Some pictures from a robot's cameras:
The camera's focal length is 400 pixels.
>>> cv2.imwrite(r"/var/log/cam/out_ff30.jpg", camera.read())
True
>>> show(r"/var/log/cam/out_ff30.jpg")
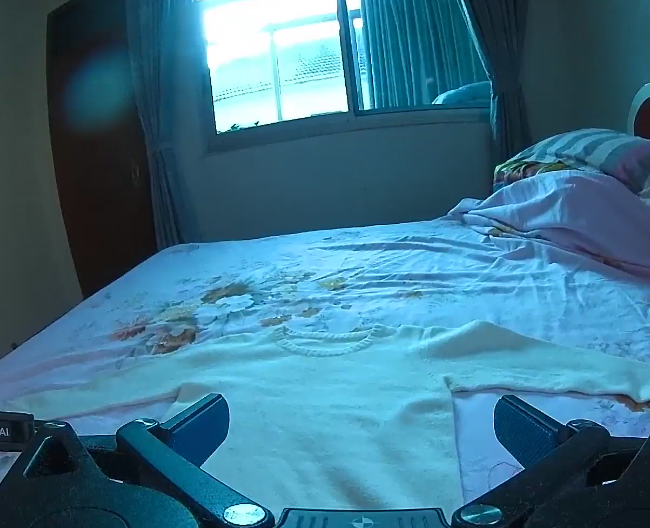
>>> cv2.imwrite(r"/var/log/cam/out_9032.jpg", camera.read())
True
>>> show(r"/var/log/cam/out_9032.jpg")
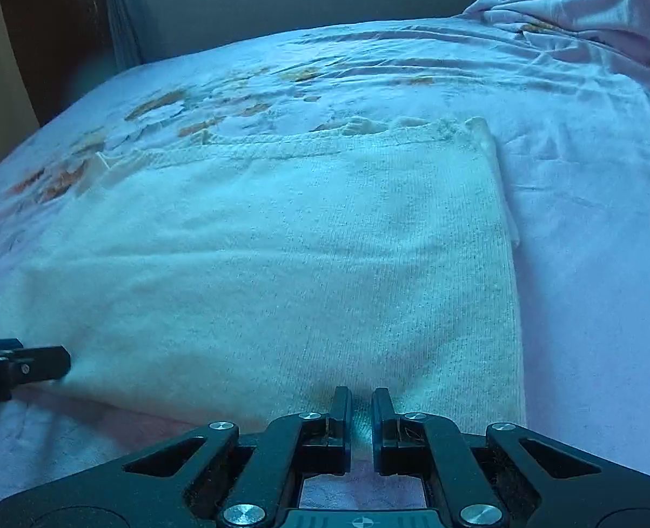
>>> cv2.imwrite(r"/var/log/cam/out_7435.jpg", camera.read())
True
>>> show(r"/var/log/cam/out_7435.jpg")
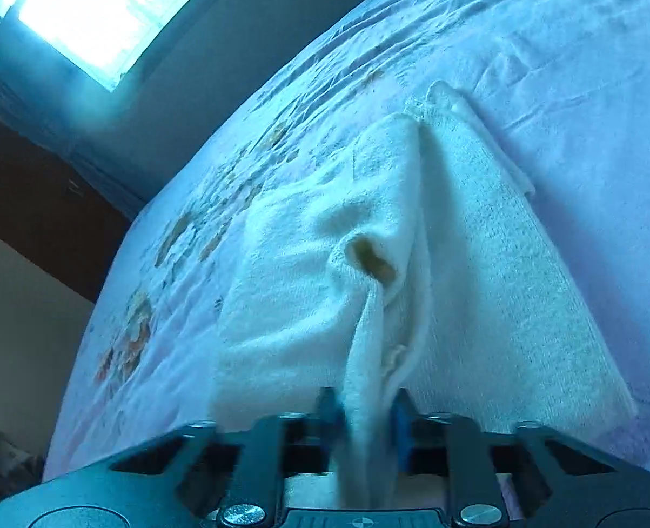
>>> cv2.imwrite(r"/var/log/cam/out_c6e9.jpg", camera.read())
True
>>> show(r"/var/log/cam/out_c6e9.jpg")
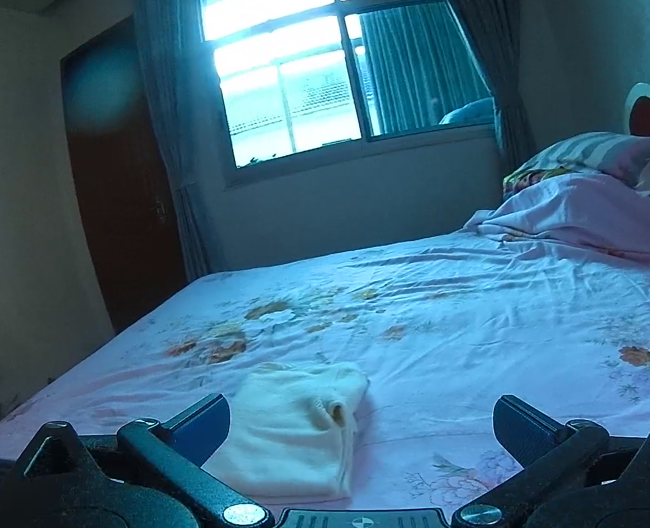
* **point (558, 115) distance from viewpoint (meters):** 1.88
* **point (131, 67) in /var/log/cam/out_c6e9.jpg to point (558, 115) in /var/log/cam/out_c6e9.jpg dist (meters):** 2.69
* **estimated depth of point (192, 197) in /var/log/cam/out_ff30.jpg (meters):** 2.28
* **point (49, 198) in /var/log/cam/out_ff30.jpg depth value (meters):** 2.40
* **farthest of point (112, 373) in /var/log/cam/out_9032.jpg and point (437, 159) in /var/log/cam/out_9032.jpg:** point (437, 159) in /var/log/cam/out_9032.jpg
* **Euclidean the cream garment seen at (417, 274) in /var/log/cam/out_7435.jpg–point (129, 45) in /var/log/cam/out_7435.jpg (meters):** 2.18
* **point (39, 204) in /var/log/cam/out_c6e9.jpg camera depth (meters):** 2.35
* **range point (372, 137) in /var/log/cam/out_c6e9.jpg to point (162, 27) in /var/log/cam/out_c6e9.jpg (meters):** 1.52
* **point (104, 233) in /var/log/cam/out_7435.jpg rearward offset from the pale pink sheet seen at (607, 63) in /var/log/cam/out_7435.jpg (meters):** 1.96
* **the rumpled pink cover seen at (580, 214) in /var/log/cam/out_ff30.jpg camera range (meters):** 0.79
